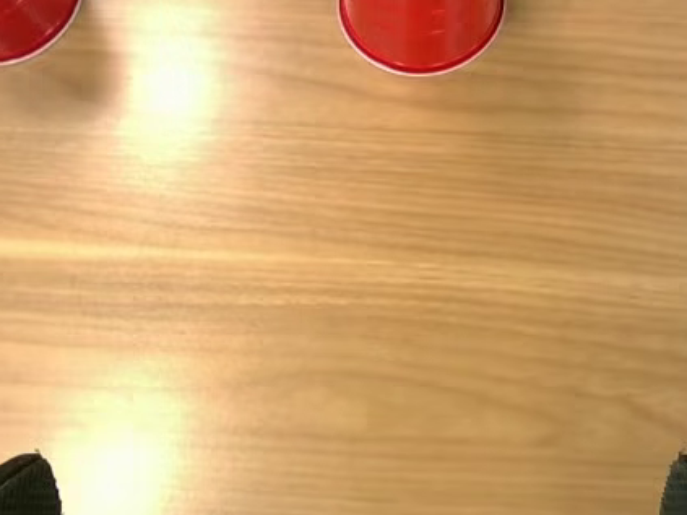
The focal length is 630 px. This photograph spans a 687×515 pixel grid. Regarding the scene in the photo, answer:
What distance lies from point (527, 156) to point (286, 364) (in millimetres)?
169

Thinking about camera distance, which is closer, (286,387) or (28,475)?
(28,475)

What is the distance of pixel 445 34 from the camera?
33.0 centimetres

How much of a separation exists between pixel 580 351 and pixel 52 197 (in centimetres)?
29.9

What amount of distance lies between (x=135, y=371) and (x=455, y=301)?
0.17m

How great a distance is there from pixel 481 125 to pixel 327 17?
0.369ft

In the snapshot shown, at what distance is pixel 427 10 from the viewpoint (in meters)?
0.31

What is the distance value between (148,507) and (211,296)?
0.11 meters

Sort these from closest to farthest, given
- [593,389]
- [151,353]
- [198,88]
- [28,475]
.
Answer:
[28,475] < [593,389] < [151,353] < [198,88]

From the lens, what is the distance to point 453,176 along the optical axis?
1.116ft

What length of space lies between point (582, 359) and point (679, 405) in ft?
0.17

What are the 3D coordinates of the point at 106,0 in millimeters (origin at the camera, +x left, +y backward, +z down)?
(145, -388, -158)

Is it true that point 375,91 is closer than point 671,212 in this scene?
No

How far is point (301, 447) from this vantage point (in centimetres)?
31.5

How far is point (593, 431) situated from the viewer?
304 millimetres

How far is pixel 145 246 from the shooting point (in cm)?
34.8

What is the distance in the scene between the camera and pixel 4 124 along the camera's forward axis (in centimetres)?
37.5

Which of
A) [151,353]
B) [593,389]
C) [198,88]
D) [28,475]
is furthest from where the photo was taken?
[198,88]

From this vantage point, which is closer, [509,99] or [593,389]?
[593,389]

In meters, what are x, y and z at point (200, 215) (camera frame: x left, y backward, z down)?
(0.078, -0.349, -0.023)

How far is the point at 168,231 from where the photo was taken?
0.35 metres

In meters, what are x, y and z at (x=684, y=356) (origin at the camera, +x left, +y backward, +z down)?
(-0.169, -0.307, 0.049)

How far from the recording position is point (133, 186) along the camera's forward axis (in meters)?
0.36
